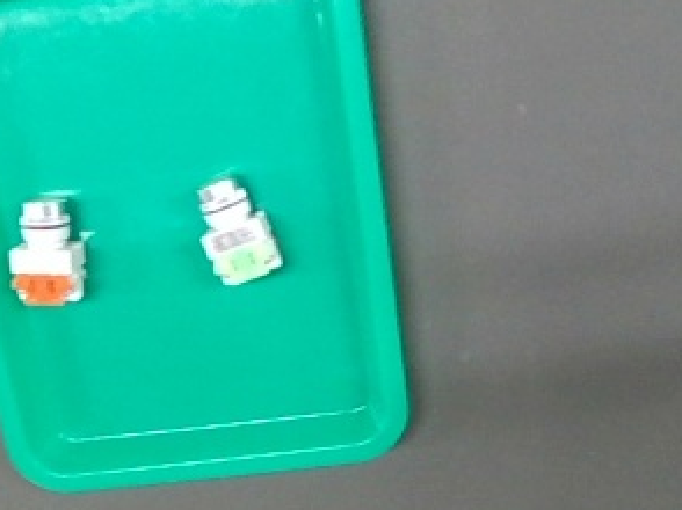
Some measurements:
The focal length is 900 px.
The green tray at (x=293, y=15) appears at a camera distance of 54 cm.
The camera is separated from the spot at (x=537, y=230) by 56 cm.
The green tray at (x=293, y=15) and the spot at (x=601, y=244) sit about 23 cm from each other.
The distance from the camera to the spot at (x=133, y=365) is 59 cm.
